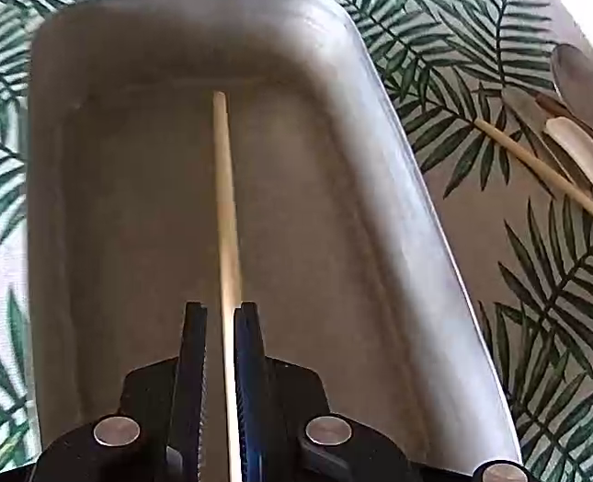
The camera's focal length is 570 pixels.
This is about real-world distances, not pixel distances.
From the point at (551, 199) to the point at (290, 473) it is 0.222 m.
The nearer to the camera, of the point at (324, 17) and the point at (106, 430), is the point at (106, 430).
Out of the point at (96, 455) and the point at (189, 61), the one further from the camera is the point at (189, 61).
